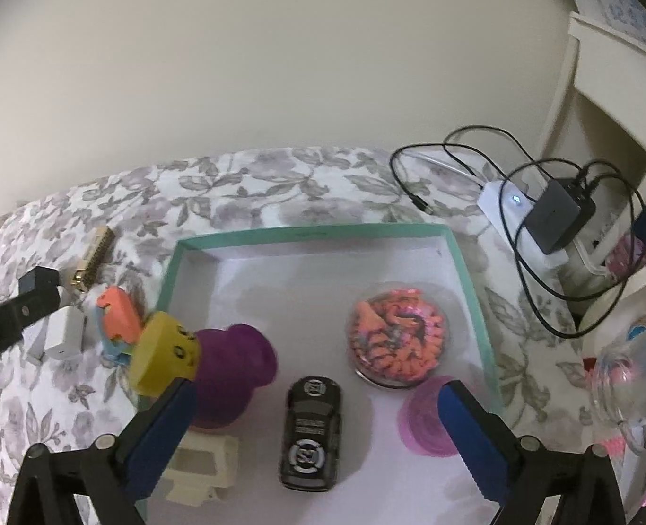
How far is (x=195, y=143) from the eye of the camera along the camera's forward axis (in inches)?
15.05

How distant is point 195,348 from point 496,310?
0.223m

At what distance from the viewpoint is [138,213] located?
29.7 cm

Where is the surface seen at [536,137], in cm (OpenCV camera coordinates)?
(33.0, -20.5, 33.3)

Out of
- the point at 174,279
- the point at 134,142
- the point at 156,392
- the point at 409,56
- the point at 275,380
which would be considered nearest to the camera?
the point at 156,392

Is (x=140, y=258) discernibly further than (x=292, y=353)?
Yes

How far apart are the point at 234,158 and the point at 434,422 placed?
35.6cm

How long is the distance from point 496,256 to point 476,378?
128mm

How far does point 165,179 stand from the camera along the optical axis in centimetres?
33.5

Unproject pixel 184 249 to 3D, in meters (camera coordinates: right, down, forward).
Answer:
(-0.117, -0.014, 0.226)

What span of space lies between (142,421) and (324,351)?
0.139 metres

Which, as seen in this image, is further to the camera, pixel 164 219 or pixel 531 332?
pixel 164 219

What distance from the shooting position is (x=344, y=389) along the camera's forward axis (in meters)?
0.175

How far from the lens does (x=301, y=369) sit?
184 mm

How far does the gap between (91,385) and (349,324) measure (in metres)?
0.223

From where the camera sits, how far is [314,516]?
0.124 meters

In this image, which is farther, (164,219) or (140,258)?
(164,219)

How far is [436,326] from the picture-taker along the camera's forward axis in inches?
6.77

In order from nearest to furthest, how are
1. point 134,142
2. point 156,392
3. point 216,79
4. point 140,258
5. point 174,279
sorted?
point 156,392
point 174,279
point 140,258
point 216,79
point 134,142

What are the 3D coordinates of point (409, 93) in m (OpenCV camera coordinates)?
(0.114, -0.225, 0.326)

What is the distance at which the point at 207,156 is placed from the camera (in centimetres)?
36.0

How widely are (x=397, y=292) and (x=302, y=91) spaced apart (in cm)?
29.2

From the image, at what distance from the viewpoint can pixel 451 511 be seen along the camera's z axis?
0.392 feet
